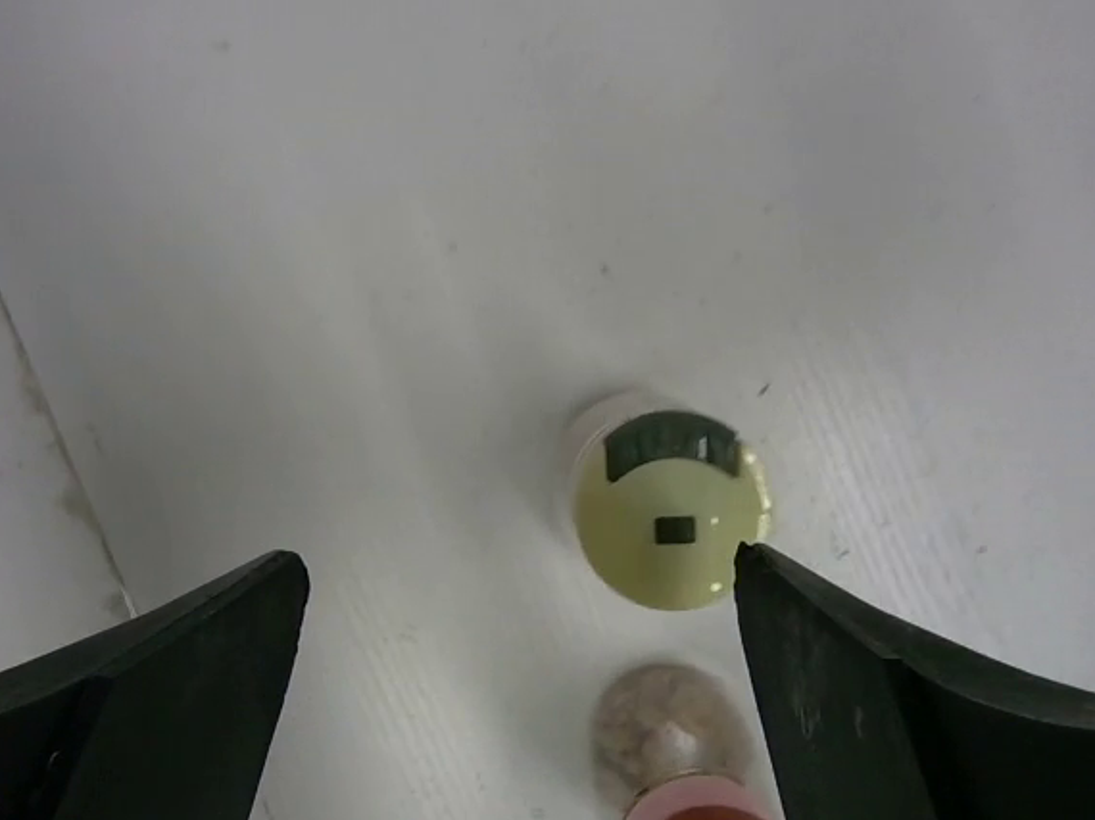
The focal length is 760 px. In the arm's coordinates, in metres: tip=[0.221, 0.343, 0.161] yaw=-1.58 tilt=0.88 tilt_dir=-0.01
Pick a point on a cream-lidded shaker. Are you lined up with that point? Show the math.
Cream-lidded shaker: at (673, 504)
Spot straight below the gripper: (533, 519)
Gap right in the image ≈ 0.035 m
Gap up in the image ≈ 0.010 m
Image right, in the arm's axes = (cos(yaw), sin(yaw)) = (cos(-1.58), sin(-1.58)) = (-0.009, -1.000)
Image up, in the arm's axes = (-sin(yaw), cos(yaw)) = (1.000, -0.009)
Move = gap right × image right + gap up × image up = 0.035 × (-0.009, -1.000) + 0.010 × (1.000, -0.009) = (0.010, -0.035) m
Target = tip + move = (0.221, 0.343) + (0.010, -0.035) = (0.231, 0.308) m
Distance to move = √(0.010² + (-0.035)²) = 0.036 m
Lined up (within 0.02 m)? 0.036 ≥ 0.02, so no
